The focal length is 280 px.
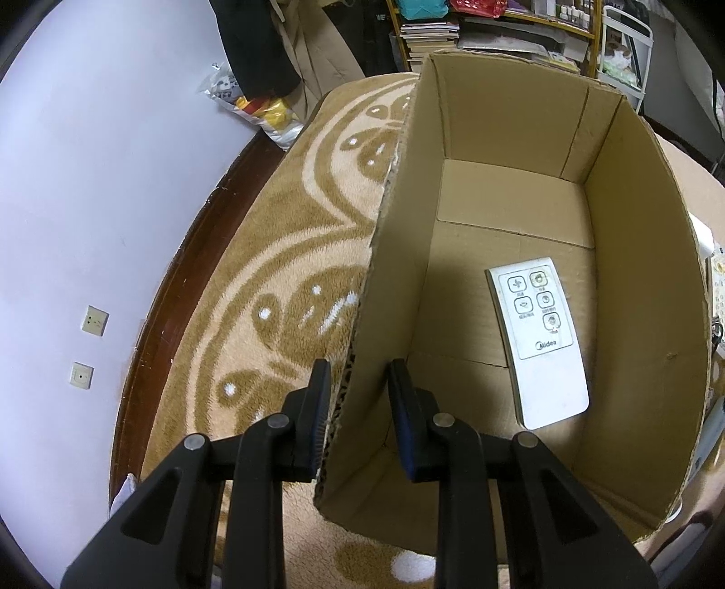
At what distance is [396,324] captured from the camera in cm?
12.6

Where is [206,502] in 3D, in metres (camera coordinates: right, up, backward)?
(-0.039, -0.053, -0.049)

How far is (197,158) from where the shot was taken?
31.31 inches

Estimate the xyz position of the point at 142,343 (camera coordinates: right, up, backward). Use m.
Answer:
(-0.783, -0.170, -0.776)

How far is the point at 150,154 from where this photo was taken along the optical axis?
2.048 feet

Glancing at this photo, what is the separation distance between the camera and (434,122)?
0.509 feet

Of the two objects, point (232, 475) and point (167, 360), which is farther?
point (167, 360)

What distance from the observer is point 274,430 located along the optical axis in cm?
7.1

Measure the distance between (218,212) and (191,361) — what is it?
89.7cm

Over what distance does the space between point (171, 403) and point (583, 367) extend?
1.198 ft

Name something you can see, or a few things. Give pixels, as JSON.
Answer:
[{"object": "cardboard box", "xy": [643, 290]}]

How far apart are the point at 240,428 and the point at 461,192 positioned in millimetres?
264

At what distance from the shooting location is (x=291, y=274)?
9.49 inches

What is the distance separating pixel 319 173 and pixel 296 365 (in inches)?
8.01

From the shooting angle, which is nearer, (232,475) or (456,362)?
(232,475)

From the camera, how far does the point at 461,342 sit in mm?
168

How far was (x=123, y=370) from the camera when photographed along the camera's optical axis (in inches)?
28.36

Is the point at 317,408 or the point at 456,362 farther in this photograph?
the point at 456,362
